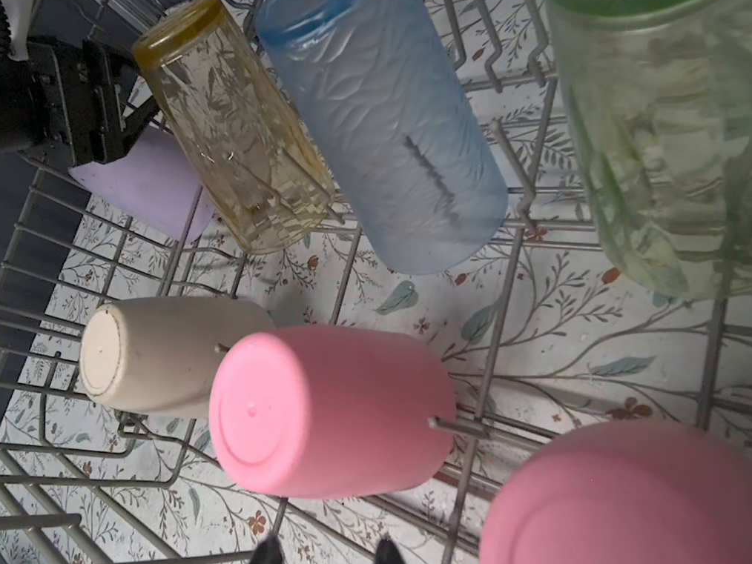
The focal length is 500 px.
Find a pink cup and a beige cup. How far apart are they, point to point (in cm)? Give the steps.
Pink cup: pixel (324, 401), depth ≈ 19.6 cm
Beige cup: pixel (156, 342), depth ≈ 28.2 cm
Gap across the image ≈ 9.7 cm
Depth gap = 28.2 - 19.6 = 8.6 cm
Total distance = √(gap across the image² + depth gap²) = √(9.7² + 8.6²) = 13.0 cm
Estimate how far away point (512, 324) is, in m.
0.288
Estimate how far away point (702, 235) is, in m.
0.172
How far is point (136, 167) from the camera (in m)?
0.375
